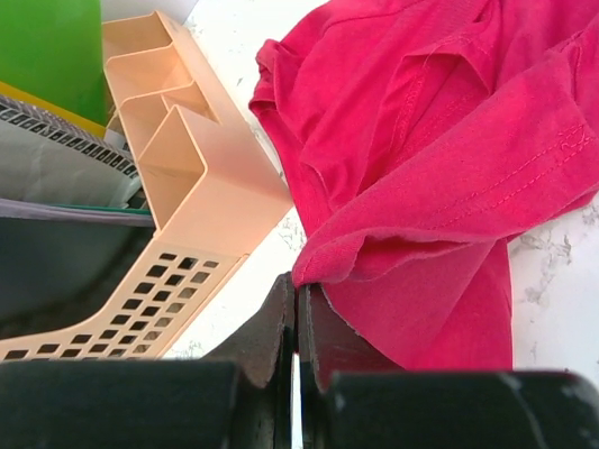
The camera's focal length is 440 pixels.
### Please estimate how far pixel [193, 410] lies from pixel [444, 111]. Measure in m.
roughly 0.265 m

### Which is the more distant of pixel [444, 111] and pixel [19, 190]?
Pixel [19, 190] sits farther back.

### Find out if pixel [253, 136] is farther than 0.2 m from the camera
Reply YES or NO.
YES

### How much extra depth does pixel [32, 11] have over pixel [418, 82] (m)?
0.136 m, approximately.

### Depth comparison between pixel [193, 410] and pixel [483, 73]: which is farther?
Pixel [483, 73] is further.

